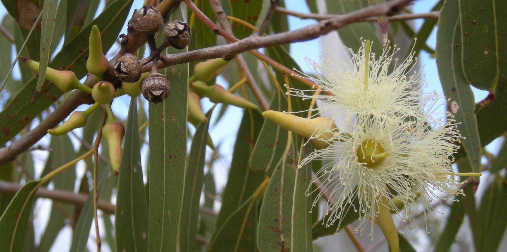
[request] Find the real distance, not the image one, between the flower center at (371,153) and the brown seed capsule at (146,20). Answer in a sentence.
[reply] From the flower center at (371,153) to the brown seed capsule at (146,20) it is 6.5cm.
[request] Give the true size of the pointed bud cap at (305,126) along its longest axis. Answer in a sentence.
[reply] From one end to the other, the pointed bud cap at (305,126) is roughly 1.7cm.
[request] How far is the drooping leaf at (168,157) from me, looking through this camera? Answer in a sentence.
[reply] The distance from the camera to the drooping leaf at (168,157) is 17.2cm.
[request] What's the camera's distance to the pointed bud cap at (305,126)? Answer in a sentence.
[reply] In this image, the depth of the pointed bud cap at (305,126) is roughly 15.4cm.
